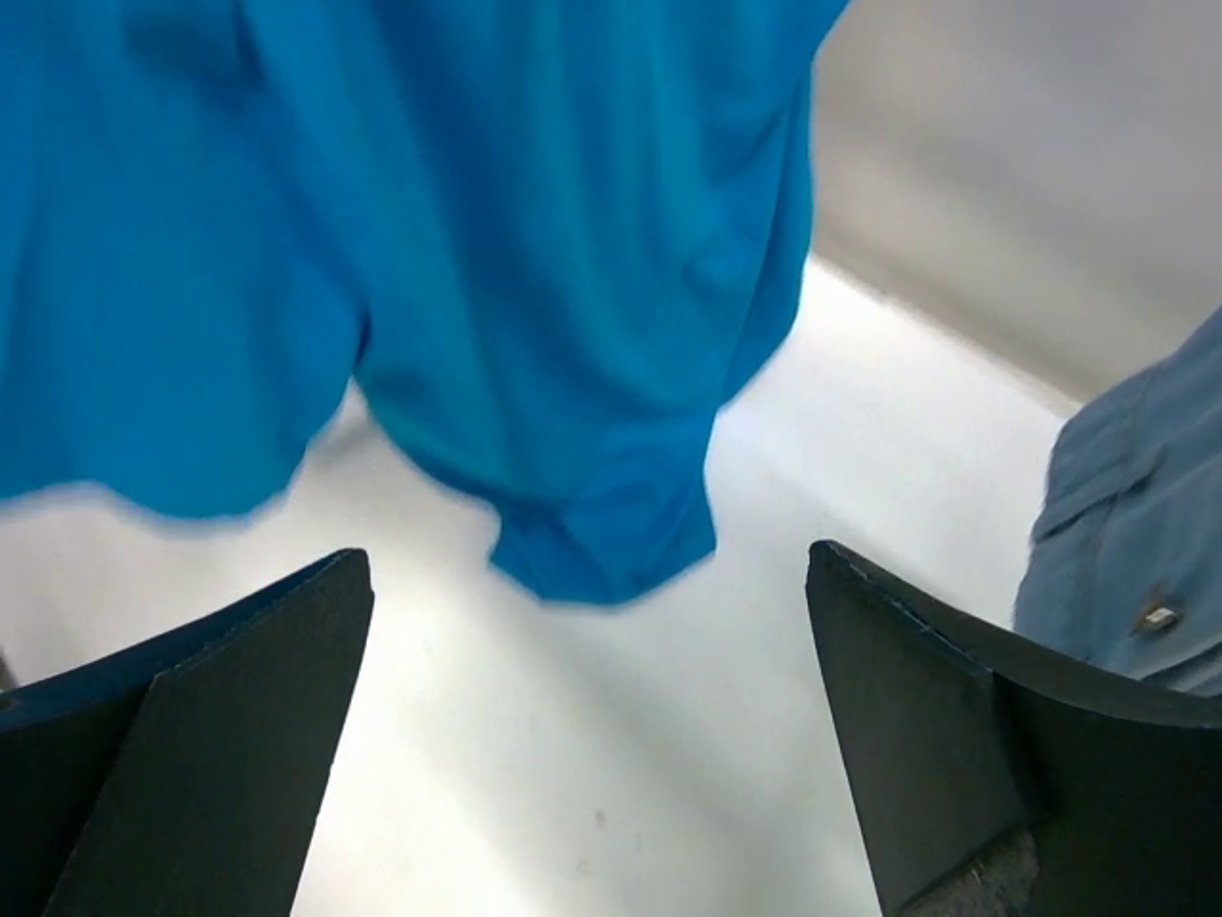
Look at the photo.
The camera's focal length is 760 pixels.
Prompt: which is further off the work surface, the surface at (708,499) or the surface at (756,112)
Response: the surface at (756,112)

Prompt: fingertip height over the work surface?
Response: 34.5 centimetres

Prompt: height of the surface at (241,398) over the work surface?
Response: 23.6 centimetres

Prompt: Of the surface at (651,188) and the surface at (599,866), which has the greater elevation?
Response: the surface at (651,188)

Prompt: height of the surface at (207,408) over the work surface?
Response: 24.0 centimetres

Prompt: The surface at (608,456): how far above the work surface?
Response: 7.2 centimetres

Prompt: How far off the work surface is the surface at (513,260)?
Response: 22.5 centimetres

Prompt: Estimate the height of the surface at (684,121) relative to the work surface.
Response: 26.5 centimetres

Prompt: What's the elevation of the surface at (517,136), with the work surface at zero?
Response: 28.6 centimetres

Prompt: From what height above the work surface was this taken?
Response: 47.9 centimetres

